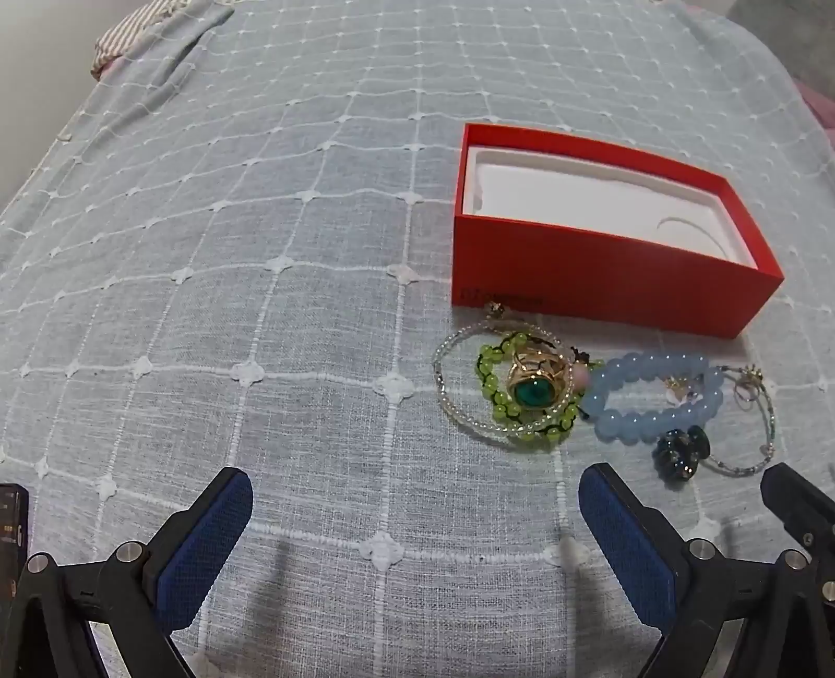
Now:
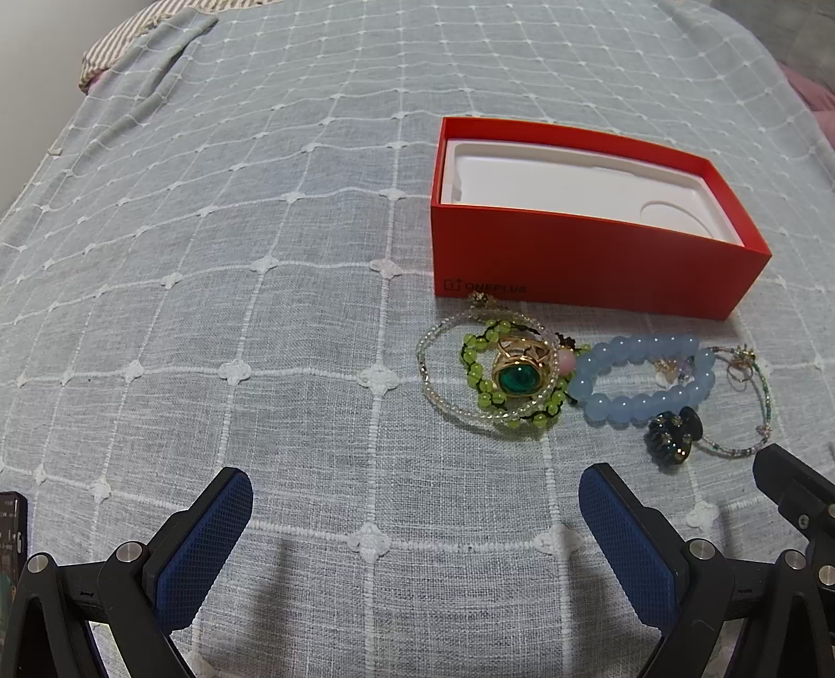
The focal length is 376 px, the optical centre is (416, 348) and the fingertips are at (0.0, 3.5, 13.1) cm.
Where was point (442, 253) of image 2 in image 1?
[462, 263]
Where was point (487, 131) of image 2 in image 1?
[507, 139]
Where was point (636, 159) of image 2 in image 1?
[653, 174]
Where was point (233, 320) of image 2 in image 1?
[246, 320]
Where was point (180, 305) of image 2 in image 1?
[191, 302]
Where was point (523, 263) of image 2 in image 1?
[543, 276]
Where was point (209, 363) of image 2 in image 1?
[221, 364]
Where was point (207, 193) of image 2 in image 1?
[220, 187]
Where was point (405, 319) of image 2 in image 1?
[422, 327]
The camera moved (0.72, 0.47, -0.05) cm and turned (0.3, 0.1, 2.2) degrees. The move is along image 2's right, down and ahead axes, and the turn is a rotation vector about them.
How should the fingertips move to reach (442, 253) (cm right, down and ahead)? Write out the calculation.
Match in image 1: (462, 263)
Lens distortion: small
Without the rotation = (462, 263) rotated by (-0.3, -0.1, -2.2) degrees = (458, 263)
Parallax in x = 458 - 442 = 16 px
Pixels from centre = 458 - 416 = 42 px
Depth = (focal length * move right - pixels from centre * move ahead) / parallax = (376 * 0.72 - 42 * (-0.05)) / 16 = (270.72 - (-2.1)) / 16 = 272.82 / 16 = 17.1 cm
Right of the camera: about 1.2 cm
Down from the camera: about -4.5 cm
From the fingertips = (right, down, depth) - fingertips = (1.2, -4.5, 17.1) - (0.0, 3.5, 13.1) = (1.2, -8.0, 4.0) cm
If I closed now, would that point be between the fingertips? no
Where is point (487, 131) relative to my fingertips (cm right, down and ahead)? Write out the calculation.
Match in image 1: (507, 139)
Lens distortion: too large to triangulate
Estimated depth: about 18.9 cm
Right of the camera: about 4.1 cm
Down from the camera: about -12.6 cm
From the fingertips = (right, down, depth) - fingertips = (4.1, -12.6, 18.9) - (0.0, 3.5, 13.1) = (4.1, -16.1, 5.8) cm
If I closed now, would that point be between the fingertips? no
